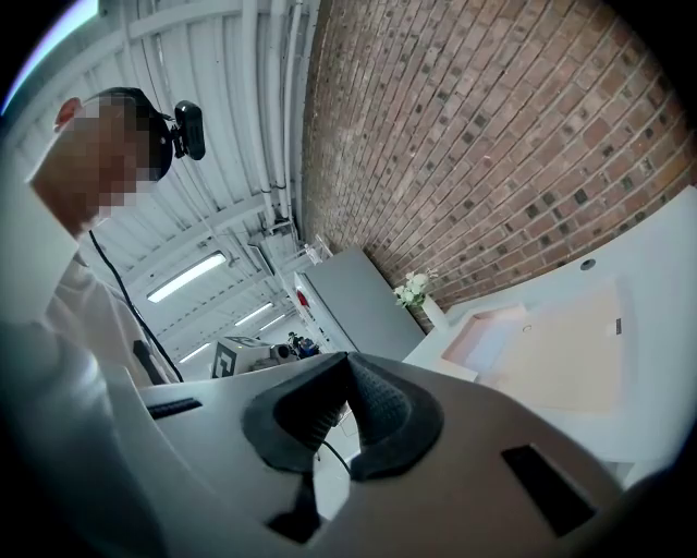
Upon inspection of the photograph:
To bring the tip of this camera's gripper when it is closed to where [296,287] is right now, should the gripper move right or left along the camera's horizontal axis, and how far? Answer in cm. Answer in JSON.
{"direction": "left", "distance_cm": 42.6}

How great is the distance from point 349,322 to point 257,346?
2.993 feet

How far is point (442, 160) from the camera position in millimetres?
557

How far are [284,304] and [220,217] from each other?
10.623 feet

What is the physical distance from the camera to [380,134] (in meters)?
0.70

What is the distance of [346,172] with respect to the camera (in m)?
1.07

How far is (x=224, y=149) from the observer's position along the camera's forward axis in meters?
1.16

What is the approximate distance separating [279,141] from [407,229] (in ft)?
4.20

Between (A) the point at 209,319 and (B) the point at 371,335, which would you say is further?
(A) the point at 209,319

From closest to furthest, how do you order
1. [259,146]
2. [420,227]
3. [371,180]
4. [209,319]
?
1. [420,227]
2. [371,180]
3. [259,146]
4. [209,319]

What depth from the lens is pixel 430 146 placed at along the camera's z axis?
558mm

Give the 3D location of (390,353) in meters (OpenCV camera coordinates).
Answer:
(0.282, 0.543, 1.052)

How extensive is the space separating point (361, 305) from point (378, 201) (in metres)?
0.71

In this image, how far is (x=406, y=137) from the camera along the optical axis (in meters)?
0.61

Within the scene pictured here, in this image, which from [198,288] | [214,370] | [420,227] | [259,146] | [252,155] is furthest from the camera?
[198,288]

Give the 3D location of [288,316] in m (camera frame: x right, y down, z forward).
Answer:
(-1.742, 1.186, 4.433)

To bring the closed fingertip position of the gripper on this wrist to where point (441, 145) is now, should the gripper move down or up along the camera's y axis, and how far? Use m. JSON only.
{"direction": "up", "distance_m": 0.585}

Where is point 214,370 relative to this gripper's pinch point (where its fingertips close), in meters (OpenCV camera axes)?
(-0.173, 0.074, 0.057)

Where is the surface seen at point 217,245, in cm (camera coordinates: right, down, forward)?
(-201.1, -44.3, 209.2)

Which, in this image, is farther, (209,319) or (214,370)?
(209,319)

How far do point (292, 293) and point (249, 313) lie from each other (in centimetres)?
379.3

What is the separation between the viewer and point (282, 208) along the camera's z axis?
6.052ft

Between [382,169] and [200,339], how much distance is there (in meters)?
6.15

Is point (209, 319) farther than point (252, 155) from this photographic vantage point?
Yes

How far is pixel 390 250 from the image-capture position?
1147mm

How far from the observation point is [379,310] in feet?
3.81

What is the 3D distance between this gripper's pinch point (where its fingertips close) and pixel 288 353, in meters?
0.15
